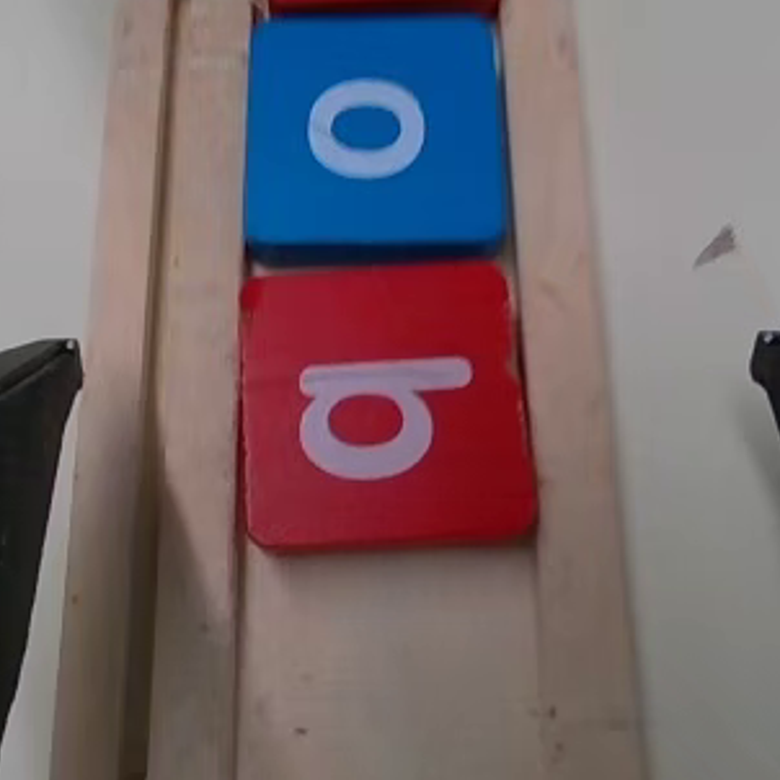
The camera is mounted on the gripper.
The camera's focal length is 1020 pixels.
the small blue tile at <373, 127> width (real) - 3.3 centimeters
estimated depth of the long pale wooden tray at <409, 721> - 11.0 centimeters
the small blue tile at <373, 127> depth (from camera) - 13.2 centimeters
